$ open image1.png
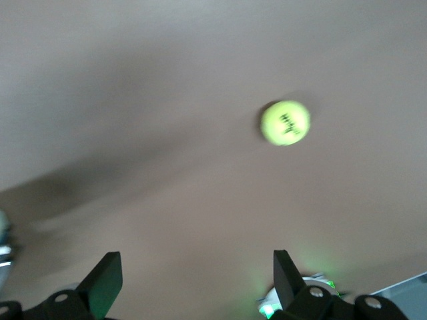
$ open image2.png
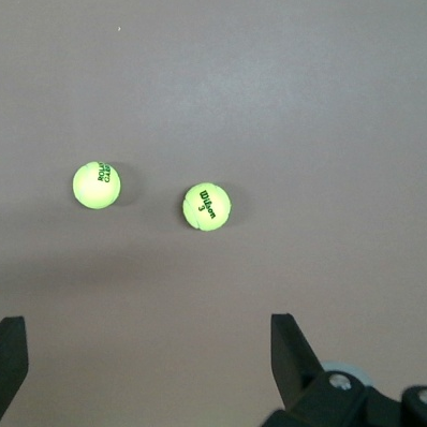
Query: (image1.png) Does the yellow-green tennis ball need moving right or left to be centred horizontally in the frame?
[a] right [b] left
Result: b
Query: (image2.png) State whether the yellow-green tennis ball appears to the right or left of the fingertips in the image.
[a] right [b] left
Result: b
